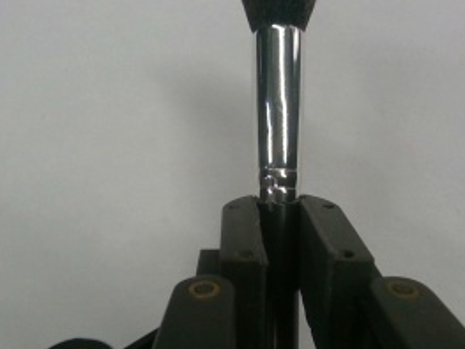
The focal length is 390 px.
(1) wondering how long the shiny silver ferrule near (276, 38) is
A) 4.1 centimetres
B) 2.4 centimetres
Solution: A
